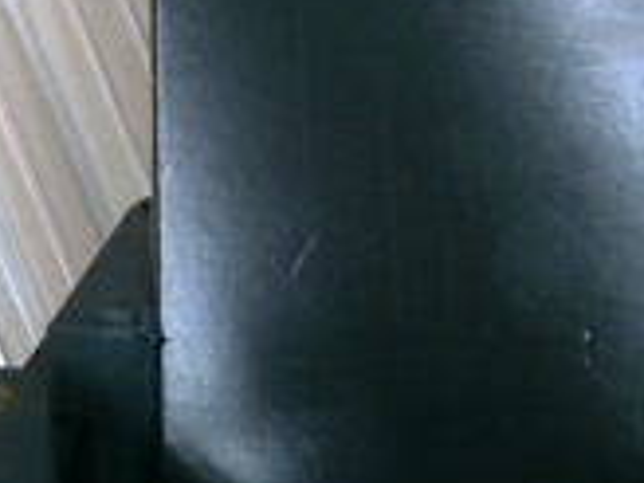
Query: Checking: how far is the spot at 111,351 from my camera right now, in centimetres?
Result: 7.4 cm.
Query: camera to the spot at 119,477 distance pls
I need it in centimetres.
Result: 7.6 cm.
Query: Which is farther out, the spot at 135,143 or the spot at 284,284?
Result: The spot at 135,143.
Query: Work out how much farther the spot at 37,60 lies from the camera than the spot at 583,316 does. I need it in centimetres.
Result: 10.1 cm.
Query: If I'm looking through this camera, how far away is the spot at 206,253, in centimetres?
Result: 7.5 cm.
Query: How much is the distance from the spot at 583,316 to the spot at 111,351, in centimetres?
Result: 4.1 cm.
